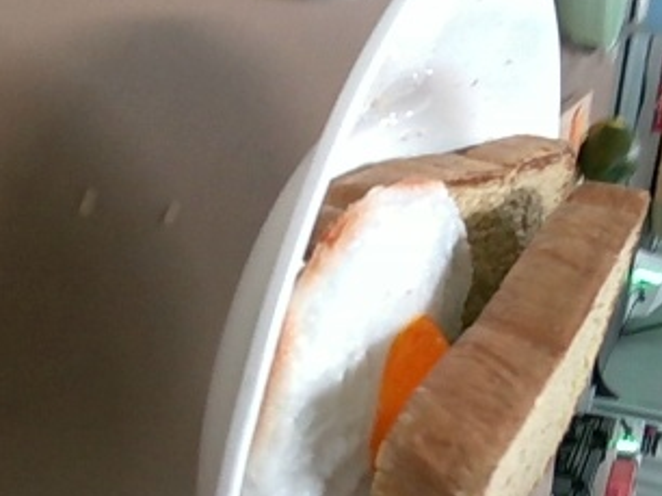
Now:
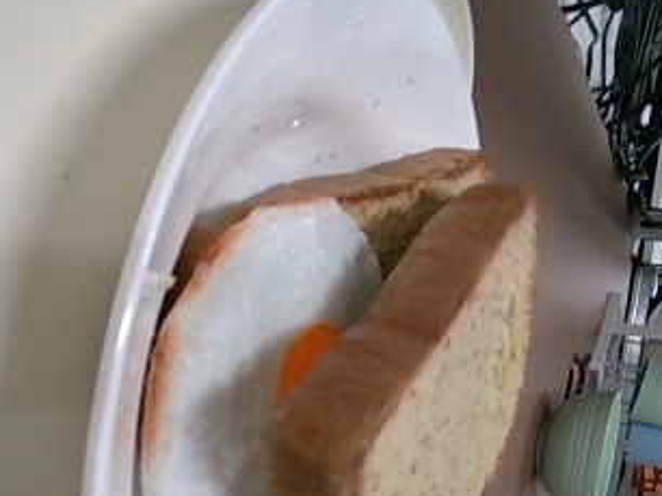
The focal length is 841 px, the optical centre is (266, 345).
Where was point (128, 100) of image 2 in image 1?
out of view
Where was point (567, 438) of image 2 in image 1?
out of view
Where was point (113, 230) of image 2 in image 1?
out of view
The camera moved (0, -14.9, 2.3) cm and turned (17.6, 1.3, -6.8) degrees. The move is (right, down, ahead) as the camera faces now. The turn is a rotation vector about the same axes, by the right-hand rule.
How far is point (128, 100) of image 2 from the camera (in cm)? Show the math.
Match in image 1: out of view, so can't triangulate
Estimated depth ≈ 17.8 cm
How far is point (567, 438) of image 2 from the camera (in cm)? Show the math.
Match in image 1: out of view, so can't triangulate
Estimated depth ≈ 73.6 cm
